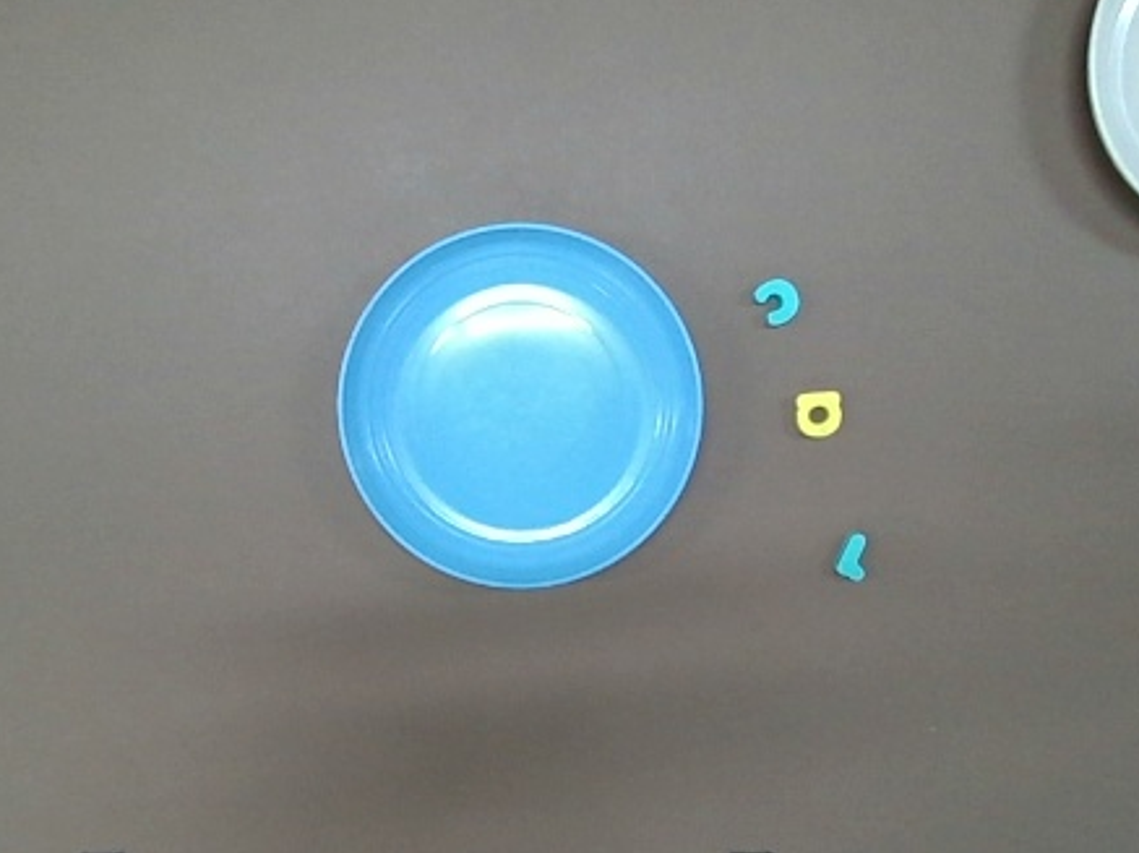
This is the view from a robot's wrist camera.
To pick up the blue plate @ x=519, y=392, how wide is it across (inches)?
7.7 inches.
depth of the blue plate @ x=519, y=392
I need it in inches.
22.1 inches.
